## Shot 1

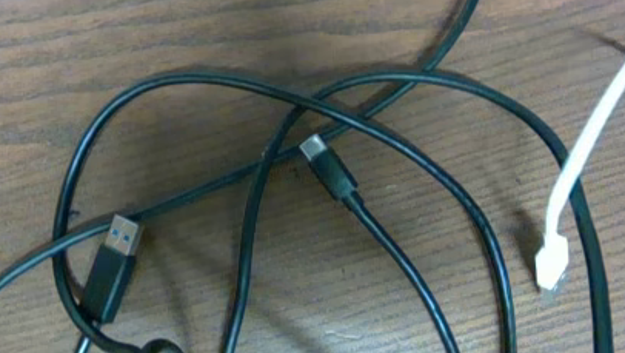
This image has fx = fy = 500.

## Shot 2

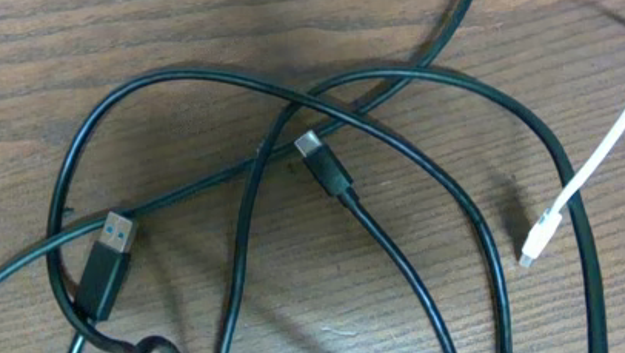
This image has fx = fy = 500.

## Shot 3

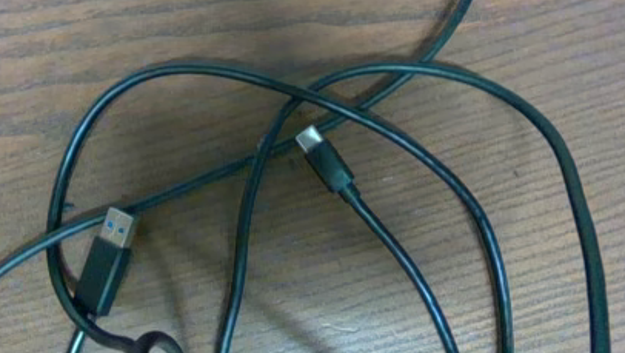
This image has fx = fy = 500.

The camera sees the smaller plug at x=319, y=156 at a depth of 0.181 meters.
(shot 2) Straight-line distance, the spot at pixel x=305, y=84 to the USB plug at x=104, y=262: 0.105 meters.
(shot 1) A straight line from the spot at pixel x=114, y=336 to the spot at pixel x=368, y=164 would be 0.120 meters long.
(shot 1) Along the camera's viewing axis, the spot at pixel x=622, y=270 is 0.203 meters out.
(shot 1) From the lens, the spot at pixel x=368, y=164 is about 0.204 meters away.
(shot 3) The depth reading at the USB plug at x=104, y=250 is 0.175 meters.
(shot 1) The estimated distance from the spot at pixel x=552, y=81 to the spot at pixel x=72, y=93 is 0.197 meters.
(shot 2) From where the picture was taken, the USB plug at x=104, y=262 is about 0.175 meters away.
